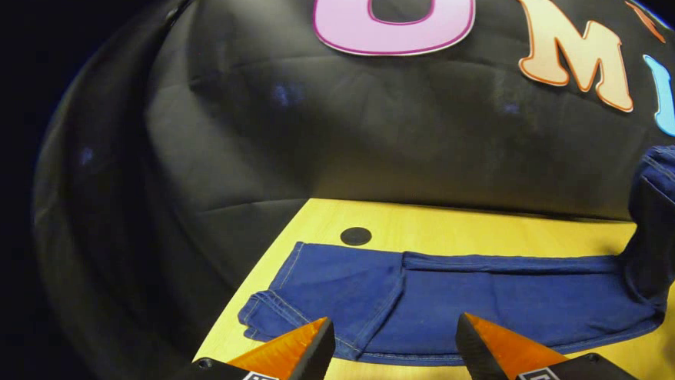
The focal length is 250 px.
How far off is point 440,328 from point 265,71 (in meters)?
0.547

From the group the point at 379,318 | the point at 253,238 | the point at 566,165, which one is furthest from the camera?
the point at 253,238

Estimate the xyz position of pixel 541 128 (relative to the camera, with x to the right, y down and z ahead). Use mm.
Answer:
(349, -146, 316)

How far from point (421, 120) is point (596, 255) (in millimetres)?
426

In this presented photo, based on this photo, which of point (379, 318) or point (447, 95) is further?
point (447, 95)

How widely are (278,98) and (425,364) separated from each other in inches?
20.28

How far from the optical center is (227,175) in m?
0.530

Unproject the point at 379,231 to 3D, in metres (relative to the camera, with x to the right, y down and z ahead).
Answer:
(0.072, 0.081, 0.415)

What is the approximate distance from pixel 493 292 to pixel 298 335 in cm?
25.5

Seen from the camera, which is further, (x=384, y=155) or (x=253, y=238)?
(x=253, y=238)

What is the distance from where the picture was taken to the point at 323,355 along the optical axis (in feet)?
0.343

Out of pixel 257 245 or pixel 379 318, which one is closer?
pixel 379 318

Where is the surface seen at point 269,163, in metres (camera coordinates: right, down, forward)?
(-0.147, -0.066, 0.512)

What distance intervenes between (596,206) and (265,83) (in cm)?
78.4

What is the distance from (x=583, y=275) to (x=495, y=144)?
0.301m

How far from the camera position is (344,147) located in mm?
456

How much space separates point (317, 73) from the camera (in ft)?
1.309

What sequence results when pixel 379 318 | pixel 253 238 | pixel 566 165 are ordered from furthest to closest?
pixel 253 238
pixel 566 165
pixel 379 318

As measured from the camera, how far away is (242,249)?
598 millimetres

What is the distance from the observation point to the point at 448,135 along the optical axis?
1.264 feet

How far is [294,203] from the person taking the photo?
1.801 feet

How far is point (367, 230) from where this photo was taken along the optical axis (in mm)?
420

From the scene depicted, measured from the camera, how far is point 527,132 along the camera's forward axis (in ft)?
1.085
